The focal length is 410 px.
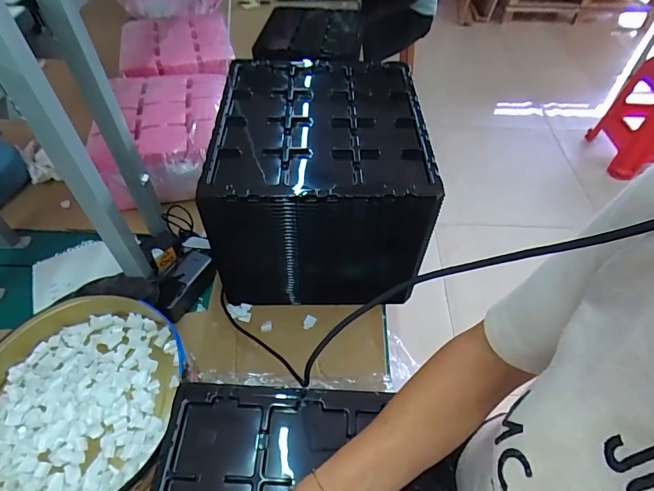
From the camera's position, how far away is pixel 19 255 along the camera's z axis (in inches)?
32.22

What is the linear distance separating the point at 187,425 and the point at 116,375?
0.660ft

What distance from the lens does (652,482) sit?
196 millimetres

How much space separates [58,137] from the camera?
470mm

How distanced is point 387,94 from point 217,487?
63.2cm

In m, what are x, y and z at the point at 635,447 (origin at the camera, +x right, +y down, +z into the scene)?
(0.155, 0.102, 0.206)

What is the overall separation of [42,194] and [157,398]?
58.9 centimetres

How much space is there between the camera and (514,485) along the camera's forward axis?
0.270 metres

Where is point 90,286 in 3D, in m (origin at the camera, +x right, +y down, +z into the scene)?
(-0.395, 0.068, 0.686)

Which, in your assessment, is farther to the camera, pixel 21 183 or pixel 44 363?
pixel 21 183

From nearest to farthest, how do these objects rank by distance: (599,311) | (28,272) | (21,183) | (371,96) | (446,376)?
1. (599,311)
2. (446,376)
3. (371,96)
4. (28,272)
5. (21,183)

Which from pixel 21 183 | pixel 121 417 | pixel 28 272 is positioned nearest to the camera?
pixel 121 417

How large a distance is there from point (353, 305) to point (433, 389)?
1.197ft

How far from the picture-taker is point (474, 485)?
436mm

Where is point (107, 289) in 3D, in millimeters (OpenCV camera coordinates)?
(-355, 71, 662)

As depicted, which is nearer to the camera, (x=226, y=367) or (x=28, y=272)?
(x=28, y=272)

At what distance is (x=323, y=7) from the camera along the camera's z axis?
1.512 meters

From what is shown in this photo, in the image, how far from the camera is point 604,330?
0.247 m

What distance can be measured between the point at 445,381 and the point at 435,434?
4.8 cm

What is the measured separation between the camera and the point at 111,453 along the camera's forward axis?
0.561 meters

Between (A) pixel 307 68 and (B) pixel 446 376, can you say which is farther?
(A) pixel 307 68

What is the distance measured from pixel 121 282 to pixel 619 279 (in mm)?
687

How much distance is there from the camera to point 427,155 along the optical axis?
623mm
